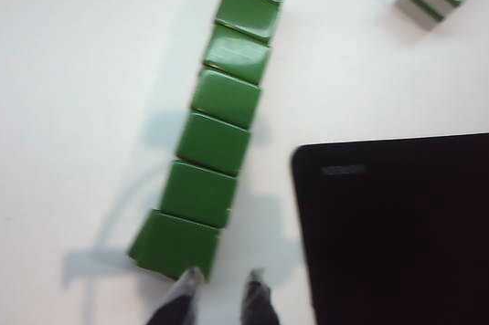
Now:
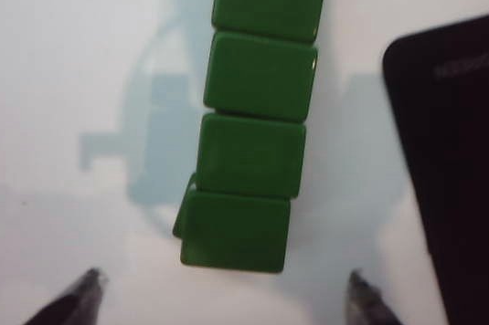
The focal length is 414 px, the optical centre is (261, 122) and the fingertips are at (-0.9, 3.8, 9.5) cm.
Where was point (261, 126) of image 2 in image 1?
[209, 174]
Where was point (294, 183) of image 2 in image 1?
[224, 216]
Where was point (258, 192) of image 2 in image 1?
[199, 218]
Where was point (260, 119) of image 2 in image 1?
[209, 169]
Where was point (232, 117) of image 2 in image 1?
[191, 165]
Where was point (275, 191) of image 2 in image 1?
[210, 220]
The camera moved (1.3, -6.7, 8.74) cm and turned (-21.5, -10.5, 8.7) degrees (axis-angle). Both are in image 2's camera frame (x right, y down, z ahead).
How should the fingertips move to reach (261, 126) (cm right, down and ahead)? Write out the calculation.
In image 1: (209, 174)
Lens distortion: small
With the camera's turn undone = (209, 174) rotated by (21.5, 10.5, -8.7) degrees = (282, 18)
Disparity in y = 18 - 126 = -108 px
Pixels from centre = 18 - 122 = -104 px
Depth = (focal length × move down - pixels from centre × move ahead) / disparity = (414 × (-6.7) - (-104) × 8.74) / (-108) = (-2773.8 - (-908.96)) / (-108) = -1864.84 / (-108) = 17.3 cm
Right of the camera = (x - centre x) × depth / focal length = (261 - 261) × 17.3 / 414 = 0.0 cm
Down from the camera = (y - centre y) × depth / focal length = (126 - 122) × 17.3 / 414 = 0.2 cm
From the fingertips = (right, down, depth) - fingertips = (0.0, 0.2, 17.3) - (-0.9, 3.8, 9.5) = (0.9, -3.6, 7.8) cm
Would closing now pinch that exact spot? no
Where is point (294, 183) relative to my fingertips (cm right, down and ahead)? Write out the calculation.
In image 1: (224, 216)
Lens distortion: small
With the camera's turn undone = (224, 216) rotated by (21.5, 10.5, -8.7) degrees = (303, 57)
Disparity in y = 57 - 183 = -126 px
Pixels from centre = 57 - 122 = -65 px
Depth = (focal length × move down - pixels from centre × move ahead) / disparity = (414 × (-6.7) - (-65) × 8.74) / (-126) = (-2773.8 - (-568.1)) / (-126) = -2205.7 / (-126) = 17.5 cm
Right of the camera = (x - centre x) × depth / focal length = (294 - 261) × 17.5 / 414 = 1.4 cm
Down from the camera = (y - centre y) × depth / focal length = (183 - 122) × 17.5 / 414 = 2.6 cm
From the fingertips = (right, down, depth) - fingertips = (1.4, 2.6, 17.5) - (-0.9, 3.8, 9.5) = (2.3, -1.2, 8.0) cm
Would closing now pinch that exact spot? no
